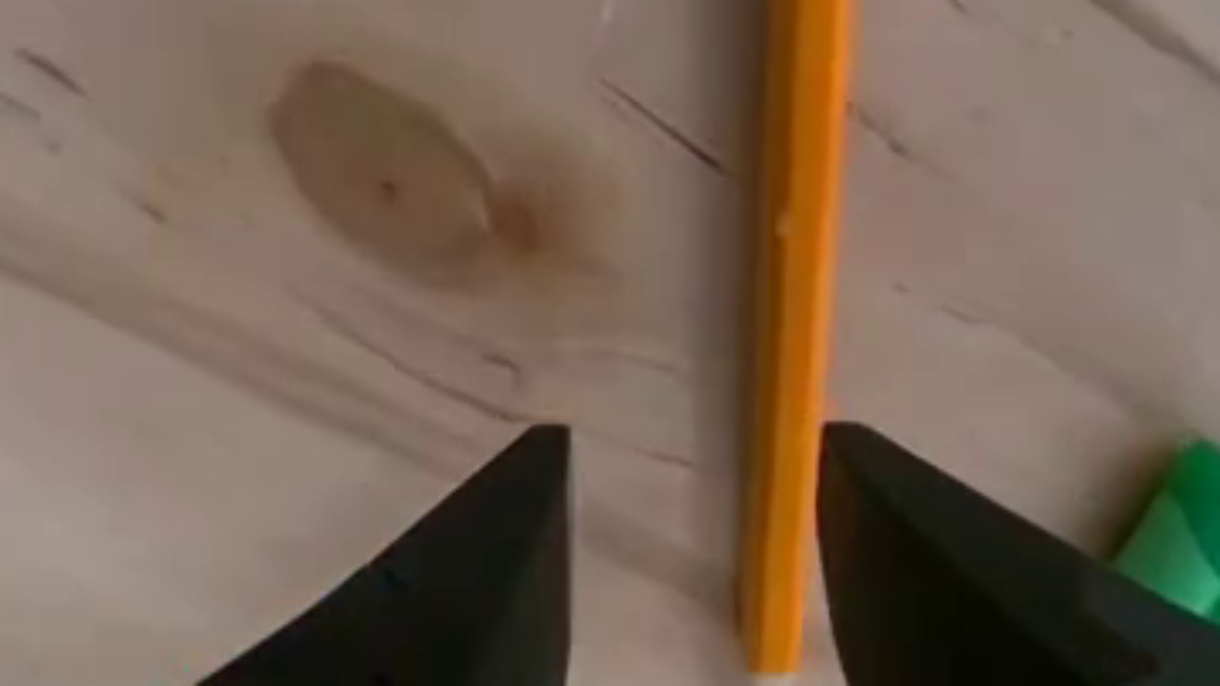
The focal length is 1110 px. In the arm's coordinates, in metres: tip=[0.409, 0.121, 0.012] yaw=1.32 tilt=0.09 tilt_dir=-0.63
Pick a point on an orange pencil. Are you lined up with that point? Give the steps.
Orange pencil: pixel (807, 73)
Spot straight below the gripper: (702, 383)
Offset right in the image ≈ 0.008 m
Offset up in the image ≈ 0.036 m
Image right, in the arm's axes = (cos(yaw), sin(yaw)) = (cos(1.32), sin(1.32)) = (0.248, 0.969)
Image up, in the arm's axes = (-sin(yaw), cos(yaw)) = (-0.969, 0.248)
Move = offset right × image right + offset up × image up = 0.008 × (0.248, 0.969) + 0.036 × (-0.969, 0.248) = (-0.033, 0.017) m
New position = tip + move = (0.409, 0.121) + (-0.033, 0.017) = (0.376, 0.138) m
Length of the move = √((-0.033)² + 0.017²) = 0.037 m
Lined up (within 0.02 m)? 0.037 ≥ 0.02, so no
